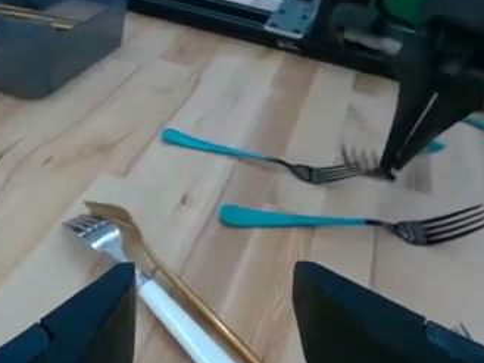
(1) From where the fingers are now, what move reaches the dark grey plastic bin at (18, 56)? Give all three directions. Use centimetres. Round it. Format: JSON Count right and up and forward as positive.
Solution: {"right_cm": -15, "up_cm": 3, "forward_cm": 35}
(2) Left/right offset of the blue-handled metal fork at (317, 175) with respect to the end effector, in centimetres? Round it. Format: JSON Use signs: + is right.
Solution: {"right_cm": 11}
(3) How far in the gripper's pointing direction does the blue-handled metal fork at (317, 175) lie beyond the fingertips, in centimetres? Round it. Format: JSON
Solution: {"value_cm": 30}
